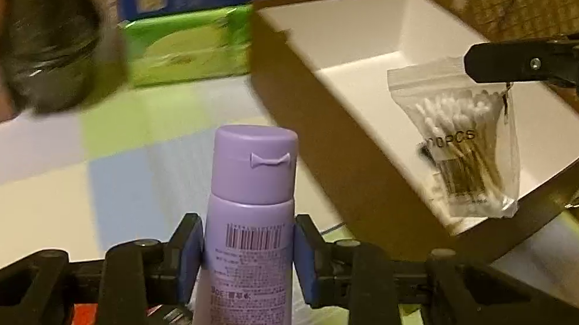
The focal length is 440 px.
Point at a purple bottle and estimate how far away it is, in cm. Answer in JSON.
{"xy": [243, 296], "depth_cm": 13.3}
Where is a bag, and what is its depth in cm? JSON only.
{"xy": [464, 121], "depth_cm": 24.1}
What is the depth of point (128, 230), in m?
0.385
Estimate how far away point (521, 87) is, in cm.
42.6
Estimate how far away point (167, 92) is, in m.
0.548
